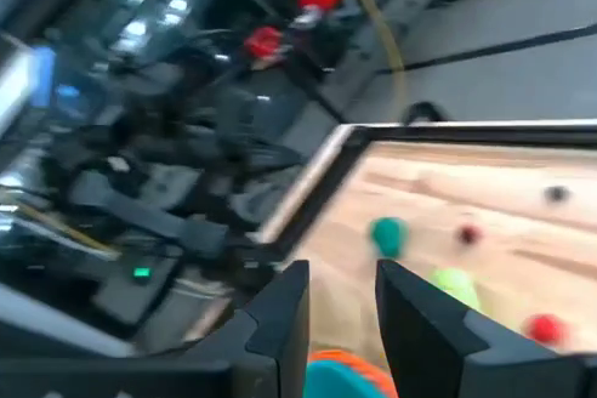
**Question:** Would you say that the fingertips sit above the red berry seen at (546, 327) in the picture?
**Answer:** yes

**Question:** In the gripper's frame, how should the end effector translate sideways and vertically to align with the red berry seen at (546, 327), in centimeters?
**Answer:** right: 19.0, down: 15.4

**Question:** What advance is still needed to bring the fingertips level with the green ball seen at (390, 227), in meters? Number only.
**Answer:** 0.391

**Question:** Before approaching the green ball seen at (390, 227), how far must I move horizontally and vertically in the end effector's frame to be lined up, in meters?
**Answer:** right: 0.097, down: 0.154

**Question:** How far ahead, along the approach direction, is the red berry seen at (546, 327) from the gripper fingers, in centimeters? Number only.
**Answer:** 17.9

